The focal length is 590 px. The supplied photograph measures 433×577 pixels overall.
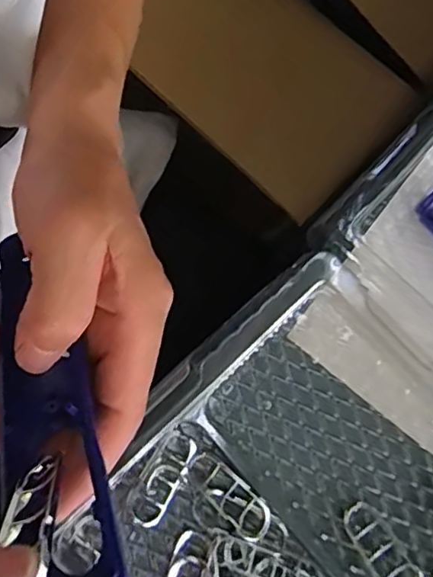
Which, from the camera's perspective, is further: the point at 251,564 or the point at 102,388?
the point at 251,564

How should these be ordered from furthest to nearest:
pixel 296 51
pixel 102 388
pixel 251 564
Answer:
pixel 296 51
pixel 251 564
pixel 102 388

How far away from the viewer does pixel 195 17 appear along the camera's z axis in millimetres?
519

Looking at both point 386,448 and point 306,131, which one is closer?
point 386,448

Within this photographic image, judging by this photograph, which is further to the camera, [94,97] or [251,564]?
[251,564]

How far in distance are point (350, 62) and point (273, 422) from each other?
327mm

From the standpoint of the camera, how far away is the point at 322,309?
362 mm

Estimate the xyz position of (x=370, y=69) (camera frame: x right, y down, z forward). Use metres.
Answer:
(0.134, -0.192, 0.510)

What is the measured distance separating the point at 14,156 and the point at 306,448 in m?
0.244

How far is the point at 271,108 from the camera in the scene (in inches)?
20.79

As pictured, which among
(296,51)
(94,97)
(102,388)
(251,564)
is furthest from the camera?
(296,51)

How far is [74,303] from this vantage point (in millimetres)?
209

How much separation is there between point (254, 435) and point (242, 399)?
0.069ft

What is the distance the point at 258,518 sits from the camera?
0.349 meters

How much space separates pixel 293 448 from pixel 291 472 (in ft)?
0.043

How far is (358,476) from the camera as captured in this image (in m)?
0.359

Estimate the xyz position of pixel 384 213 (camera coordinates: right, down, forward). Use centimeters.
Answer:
(10.4, -4.9, 37.8)

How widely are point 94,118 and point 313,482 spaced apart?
0.775 ft

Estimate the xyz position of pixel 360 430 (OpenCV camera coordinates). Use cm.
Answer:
(8.1, 7.9, 36.1)

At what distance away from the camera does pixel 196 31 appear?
0.521m

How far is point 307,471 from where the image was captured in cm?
35.7

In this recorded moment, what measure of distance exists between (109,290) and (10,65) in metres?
0.159

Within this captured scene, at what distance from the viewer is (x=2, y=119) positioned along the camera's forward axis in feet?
1.029
